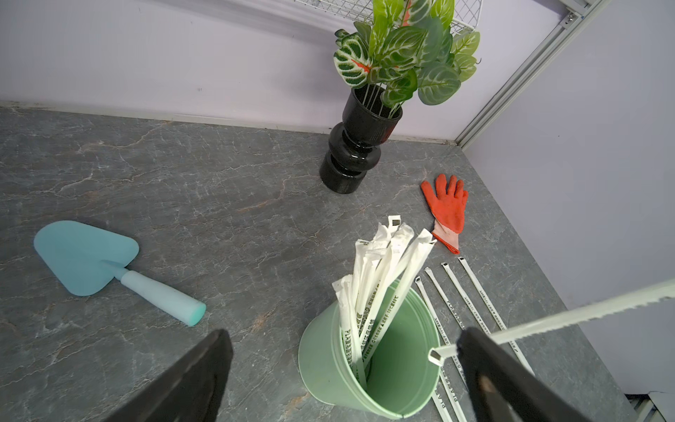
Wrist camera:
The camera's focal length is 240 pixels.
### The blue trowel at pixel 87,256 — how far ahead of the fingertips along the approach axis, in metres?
0.167 metres.

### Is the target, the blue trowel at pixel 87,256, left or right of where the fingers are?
Left.

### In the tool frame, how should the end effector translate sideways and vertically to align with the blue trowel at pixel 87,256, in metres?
0.304 metres left and 0.089 metres down.

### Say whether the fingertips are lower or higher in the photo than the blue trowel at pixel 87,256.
Lower.

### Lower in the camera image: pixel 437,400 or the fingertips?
Pixel 437,400.

